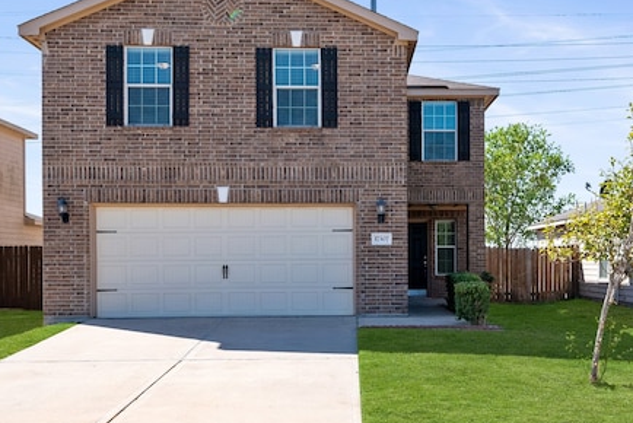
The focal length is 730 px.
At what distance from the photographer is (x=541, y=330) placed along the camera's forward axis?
13572 millimetres

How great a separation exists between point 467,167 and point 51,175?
10470mm

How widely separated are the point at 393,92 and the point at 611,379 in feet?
24.0

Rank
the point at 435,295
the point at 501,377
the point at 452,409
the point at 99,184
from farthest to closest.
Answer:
the point at 435,295, the point at 99,184, the point at 501,377, the point at 452,409

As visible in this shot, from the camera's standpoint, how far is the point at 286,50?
47.3 ft

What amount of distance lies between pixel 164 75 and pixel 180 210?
267 cm

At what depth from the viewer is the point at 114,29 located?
14218 mm

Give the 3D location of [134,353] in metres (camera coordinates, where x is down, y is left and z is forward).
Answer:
(2.12, 2.71, 10.91)

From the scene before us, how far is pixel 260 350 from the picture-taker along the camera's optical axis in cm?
1095

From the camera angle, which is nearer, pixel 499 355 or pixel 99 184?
pixel 499 355

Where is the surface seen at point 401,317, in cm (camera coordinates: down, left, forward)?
(205, -165, 1426)

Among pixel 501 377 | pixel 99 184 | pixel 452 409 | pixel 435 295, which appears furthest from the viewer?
pixel 435 295

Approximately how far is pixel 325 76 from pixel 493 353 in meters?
6.47

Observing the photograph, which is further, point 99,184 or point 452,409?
point 99,184

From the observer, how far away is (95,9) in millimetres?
14140

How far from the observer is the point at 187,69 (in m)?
14.2

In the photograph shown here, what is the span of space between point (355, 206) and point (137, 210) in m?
4.24

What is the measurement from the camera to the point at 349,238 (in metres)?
14.4

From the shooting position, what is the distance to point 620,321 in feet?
50.1

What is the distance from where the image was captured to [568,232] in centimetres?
904

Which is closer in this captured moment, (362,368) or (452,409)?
(452,409)

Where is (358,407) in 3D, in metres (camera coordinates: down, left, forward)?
(2.05, -0.43, 7.68)

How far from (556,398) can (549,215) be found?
2913 centimetres
